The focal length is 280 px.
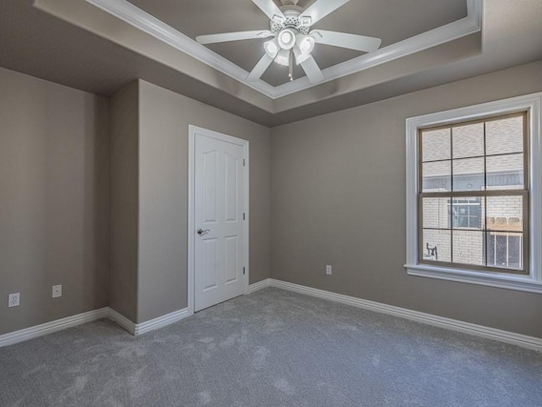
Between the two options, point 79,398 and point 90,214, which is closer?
point 79,398

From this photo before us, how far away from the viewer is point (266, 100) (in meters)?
3.46

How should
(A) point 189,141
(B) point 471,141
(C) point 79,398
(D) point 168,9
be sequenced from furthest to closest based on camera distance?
(A) point 189,141 > (B) point 471,141 > (D) point 168,9 > (C) point 79,398

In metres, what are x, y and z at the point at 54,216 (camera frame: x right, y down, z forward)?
(-2.09, 0.13, 2.76)

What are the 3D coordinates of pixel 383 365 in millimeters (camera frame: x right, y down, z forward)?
(865, 1242, 2078)

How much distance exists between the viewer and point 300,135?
3.82m

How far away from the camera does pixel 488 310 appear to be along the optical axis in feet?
7.94

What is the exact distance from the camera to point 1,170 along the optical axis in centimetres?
248

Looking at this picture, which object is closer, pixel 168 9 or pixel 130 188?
pixel 168 9

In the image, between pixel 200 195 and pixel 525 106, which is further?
pixel 200 195

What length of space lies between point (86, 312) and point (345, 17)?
370 centimetres

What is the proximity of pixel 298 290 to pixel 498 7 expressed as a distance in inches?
134

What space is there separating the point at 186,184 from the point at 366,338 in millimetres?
2398

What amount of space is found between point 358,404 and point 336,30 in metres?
2.82

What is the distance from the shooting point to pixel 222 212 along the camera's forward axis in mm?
3511

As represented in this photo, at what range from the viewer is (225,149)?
3.53 meters

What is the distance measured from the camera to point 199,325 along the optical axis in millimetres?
2830

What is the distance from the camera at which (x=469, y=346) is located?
2.29 meters

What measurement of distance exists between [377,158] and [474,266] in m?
1.44

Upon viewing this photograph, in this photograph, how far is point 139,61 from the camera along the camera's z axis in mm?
2384

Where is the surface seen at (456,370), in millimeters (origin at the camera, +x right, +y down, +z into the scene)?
(1380, 1236, 1985)

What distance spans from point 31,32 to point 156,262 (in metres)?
2.03

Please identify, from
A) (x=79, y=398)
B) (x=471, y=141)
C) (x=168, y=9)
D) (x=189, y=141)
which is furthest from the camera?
(x=189, y=141)
